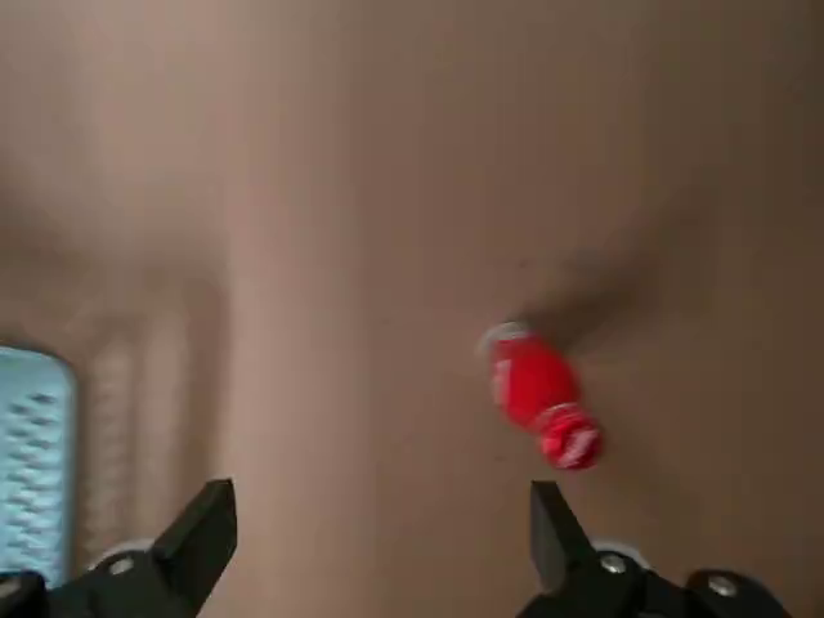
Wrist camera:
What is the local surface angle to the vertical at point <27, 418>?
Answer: About 74°.
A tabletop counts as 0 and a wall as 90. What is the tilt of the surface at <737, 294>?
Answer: About 0°.
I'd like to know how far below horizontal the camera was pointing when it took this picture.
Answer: About 81°.
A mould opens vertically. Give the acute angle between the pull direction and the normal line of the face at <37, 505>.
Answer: About 20°.
